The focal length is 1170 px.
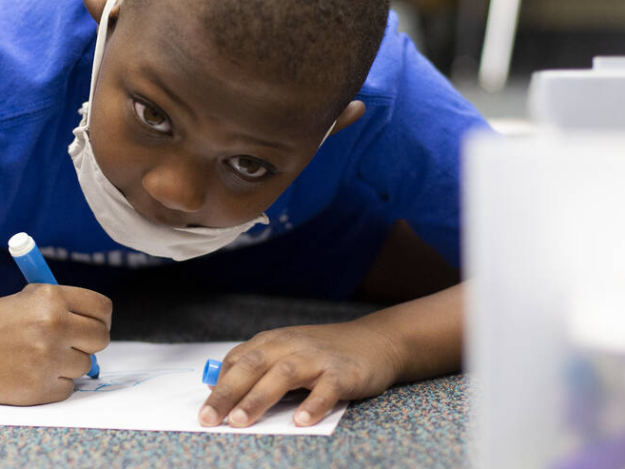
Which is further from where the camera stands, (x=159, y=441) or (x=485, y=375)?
(x=159, y=441)

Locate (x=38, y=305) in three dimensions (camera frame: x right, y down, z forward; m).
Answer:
(-0.15, 0.04, 0.64)

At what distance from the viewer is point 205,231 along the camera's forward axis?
2.21ft

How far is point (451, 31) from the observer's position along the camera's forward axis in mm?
2863

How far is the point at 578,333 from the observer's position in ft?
1.25

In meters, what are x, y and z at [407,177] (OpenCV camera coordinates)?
(0.06, -0.04, 0.79)

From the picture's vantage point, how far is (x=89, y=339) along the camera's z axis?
25.6 inches

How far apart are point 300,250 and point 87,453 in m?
0.38

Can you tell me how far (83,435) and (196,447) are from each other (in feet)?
0.21

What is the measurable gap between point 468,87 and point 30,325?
1.91m

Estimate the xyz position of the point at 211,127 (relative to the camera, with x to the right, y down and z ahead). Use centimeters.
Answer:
(-5, -5, 57)

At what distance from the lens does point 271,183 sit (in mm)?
622

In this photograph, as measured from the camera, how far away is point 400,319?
735 mm

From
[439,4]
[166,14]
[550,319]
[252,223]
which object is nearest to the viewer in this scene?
[550,319]

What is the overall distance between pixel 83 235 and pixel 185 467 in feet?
0.78

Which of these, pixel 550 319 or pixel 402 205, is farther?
pixel 402 205

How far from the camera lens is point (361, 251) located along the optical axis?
95 cm

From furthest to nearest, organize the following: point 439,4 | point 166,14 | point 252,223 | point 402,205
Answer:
point 439,4, point 402,205, point 252,223, point 166,14

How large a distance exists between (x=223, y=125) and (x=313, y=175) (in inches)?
8.7

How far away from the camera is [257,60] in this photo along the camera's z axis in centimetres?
55

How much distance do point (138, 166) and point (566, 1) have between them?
7.85 feet

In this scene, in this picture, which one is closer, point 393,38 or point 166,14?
point 166,14

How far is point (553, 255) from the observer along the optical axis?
0.37 meters
